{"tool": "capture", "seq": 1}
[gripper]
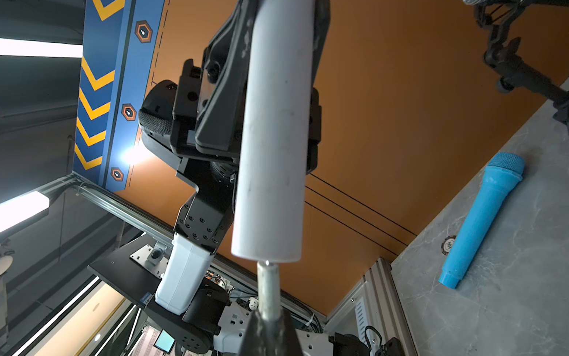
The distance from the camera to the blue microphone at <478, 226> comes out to four hundred thirty-six millimetres.
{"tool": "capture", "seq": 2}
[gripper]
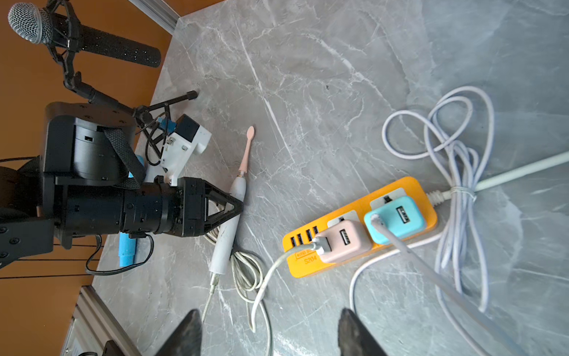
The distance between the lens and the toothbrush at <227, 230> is three hundred sixty-seven millimetres.
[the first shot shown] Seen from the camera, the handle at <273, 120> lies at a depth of eighty-three millimetres.
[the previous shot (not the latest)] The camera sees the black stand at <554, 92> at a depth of three hundred twenty-four millimetres.
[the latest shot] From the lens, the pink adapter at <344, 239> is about two hundred twenty-two millimetres away.
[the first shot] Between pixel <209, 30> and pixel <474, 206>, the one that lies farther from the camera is pixel <209, 30>.
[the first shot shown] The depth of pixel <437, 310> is four hundred fifty-six millimetres.
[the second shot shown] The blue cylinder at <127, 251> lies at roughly five hundred three millimetres from the camera.
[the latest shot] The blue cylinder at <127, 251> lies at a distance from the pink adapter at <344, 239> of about four hundred eighty-nine millimetres.
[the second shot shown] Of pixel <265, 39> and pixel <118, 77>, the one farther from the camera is pixel <118, 77>.
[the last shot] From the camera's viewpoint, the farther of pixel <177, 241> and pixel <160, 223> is pixel <177, 241>.
